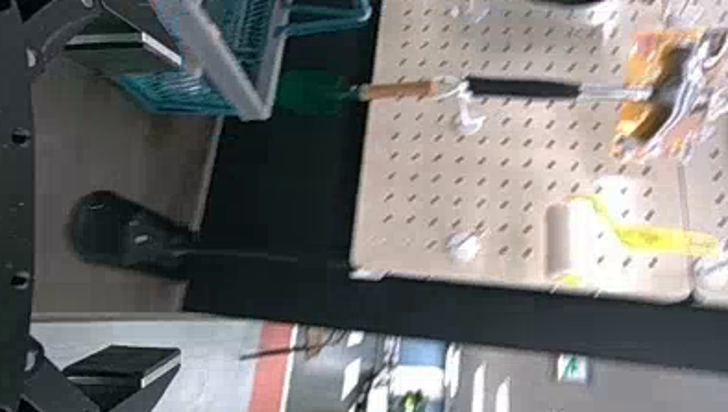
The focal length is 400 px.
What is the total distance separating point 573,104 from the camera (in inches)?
20.90

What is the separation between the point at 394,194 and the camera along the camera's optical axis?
524mm

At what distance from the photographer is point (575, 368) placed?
11.480 feet

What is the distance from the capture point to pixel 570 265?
15.11 inches

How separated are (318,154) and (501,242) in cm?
29.9

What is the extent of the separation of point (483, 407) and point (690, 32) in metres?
3.97

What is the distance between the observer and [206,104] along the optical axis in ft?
1.61

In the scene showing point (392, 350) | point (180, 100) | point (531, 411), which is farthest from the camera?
point (392, 350)

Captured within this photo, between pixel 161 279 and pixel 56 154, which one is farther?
pixel 161 279

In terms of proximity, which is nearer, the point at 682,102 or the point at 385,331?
the point at 682,102

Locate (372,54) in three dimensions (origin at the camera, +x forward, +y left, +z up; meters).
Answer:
(0.629, -0.013, 0.238)

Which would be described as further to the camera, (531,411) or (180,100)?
(531,411)

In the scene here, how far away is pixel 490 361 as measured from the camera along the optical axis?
378.7 centimetres

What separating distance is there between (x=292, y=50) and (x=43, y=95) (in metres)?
0.37

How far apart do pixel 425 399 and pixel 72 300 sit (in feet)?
14.69

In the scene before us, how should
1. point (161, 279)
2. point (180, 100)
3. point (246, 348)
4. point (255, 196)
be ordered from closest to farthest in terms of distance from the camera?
point (180, 100), point (161, 279), point (255, 196), point (246, 348)

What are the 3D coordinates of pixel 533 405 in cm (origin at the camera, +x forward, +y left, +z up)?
(360.5, -154.2, -182.3)

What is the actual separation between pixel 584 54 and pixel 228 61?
471 millimetres

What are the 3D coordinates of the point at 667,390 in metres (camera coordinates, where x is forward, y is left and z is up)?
(3.363, -2.603, -1.586)

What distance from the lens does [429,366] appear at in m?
4.39

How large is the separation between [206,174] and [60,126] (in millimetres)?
265

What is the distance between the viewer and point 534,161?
0.52 metres

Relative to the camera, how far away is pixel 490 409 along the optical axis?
3695 millimetres
